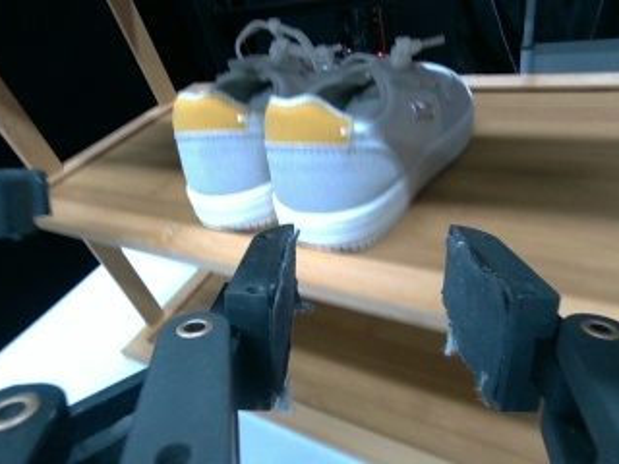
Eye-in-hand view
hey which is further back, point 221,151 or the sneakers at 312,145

point 221,151

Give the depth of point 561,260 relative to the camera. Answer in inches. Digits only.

6.3

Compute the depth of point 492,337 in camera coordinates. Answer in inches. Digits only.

3.0

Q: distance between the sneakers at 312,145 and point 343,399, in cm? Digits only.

23.7

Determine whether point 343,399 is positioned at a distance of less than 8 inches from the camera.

No

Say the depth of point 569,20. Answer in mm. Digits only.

1611

